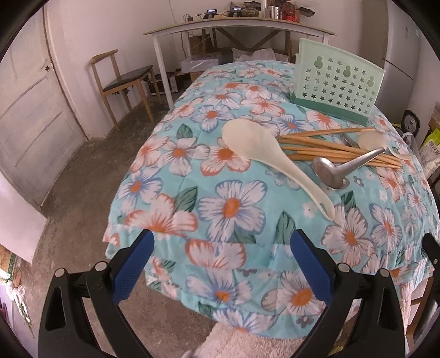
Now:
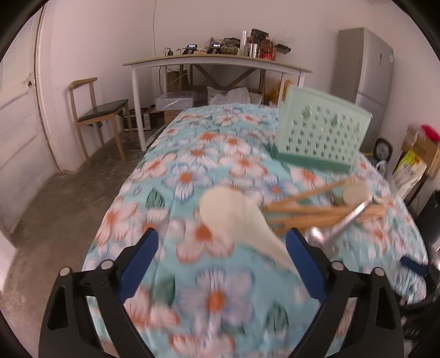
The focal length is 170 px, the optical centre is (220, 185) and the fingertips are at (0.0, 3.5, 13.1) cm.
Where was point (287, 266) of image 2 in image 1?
[298, 183]
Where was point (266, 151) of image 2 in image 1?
[285, 97]
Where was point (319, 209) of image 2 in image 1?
[332, 145]
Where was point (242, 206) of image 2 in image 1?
[259, 133]
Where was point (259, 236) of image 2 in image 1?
[274, 157]
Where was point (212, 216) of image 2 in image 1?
[233, 140]
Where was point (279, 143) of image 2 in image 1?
[296, 90]
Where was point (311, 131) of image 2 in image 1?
[325, 80]
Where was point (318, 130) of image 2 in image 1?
[332, 79]
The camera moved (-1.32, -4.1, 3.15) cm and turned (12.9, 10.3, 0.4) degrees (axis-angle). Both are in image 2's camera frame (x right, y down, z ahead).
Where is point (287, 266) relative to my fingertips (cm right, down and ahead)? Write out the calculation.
In image 1: (298, 183)
Lens distortion: too large to triangulate
Depth by eye ~ 13.7 cm
Right of the camera ~ 6.3 cm
Down from the camera ~ 7.6 cm
Offset = (right, down, depth) - fingertips = (6.3, 7.6, 13.7) - (0.0, 3.5, 13.1) = (6.3, 4.1, 0.6) cm
Is that point where the fingertips would close? no
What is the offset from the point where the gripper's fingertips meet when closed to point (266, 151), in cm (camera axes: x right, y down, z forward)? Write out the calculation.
In image 1: (285, 97)
Lens distortion: too large to triangulate
Depth by eye ~ 31.2 cm
Right of the camera ~ 8.8 cm
Down from the camera ~ -6.6 cm
Offset = (right, down, depth) - fingertips = (8.8, -6.6, 31.2) - (0.0, 3.5, 13.1) = (8.8, -10.1, 18.1) cm
Is that point where the fingertips would close? no
